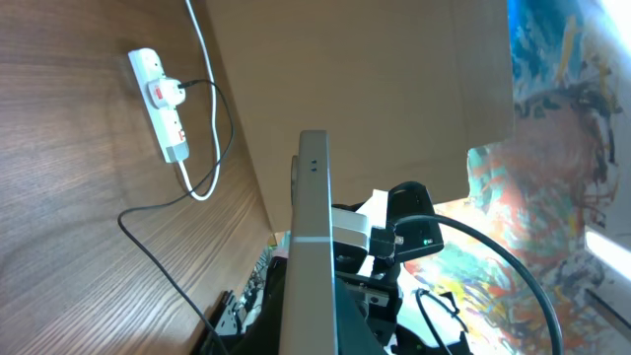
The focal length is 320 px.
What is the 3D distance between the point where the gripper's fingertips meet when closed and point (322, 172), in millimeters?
37

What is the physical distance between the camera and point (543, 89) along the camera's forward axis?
2222 mm

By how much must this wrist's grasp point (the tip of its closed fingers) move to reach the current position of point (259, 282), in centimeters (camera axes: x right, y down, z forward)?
(-16.1, 26.6, 82.3)

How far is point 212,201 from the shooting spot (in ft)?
2.402

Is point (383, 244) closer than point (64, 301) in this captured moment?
Yes

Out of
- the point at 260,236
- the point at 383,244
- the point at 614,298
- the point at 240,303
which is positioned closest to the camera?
the point at 383,244

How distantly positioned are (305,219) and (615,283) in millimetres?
3600

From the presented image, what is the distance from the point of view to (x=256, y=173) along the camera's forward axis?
3.414ft

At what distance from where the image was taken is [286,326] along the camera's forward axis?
2.67 inches

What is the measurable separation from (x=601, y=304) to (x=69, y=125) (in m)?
3.715

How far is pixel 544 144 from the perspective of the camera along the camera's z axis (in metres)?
2.331

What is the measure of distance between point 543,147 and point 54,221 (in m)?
2.809

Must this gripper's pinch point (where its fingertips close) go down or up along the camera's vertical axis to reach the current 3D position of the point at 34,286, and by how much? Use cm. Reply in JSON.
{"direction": "down", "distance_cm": 8.1}

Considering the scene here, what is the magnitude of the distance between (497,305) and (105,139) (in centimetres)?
327.9

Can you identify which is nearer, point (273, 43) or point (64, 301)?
point (64, 301)

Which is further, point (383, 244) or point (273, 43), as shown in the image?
point (273, 43)

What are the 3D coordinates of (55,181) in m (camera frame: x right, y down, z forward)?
(-0.310, 0.004, 0.376)

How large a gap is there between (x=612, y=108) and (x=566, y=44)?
56.3cm

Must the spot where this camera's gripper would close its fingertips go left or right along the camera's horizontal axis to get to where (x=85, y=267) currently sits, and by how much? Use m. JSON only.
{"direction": "left", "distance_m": 0.288}

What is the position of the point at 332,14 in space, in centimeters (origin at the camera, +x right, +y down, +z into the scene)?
(4.5, -44.5, 86.3)

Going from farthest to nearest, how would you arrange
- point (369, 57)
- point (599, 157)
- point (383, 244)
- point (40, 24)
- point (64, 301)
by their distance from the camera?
point (599, 157) → point (369, 57) → point (40, 24) → point (64, 301) → point (383, 244)

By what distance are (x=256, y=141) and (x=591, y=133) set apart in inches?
98.45

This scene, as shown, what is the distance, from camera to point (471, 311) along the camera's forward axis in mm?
2872

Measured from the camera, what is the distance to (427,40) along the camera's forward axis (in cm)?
86.4

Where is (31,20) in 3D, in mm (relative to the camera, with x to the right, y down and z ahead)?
(-344, -191, 383)

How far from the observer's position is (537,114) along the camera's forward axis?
2275 mm

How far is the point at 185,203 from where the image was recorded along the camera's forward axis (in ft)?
2.068
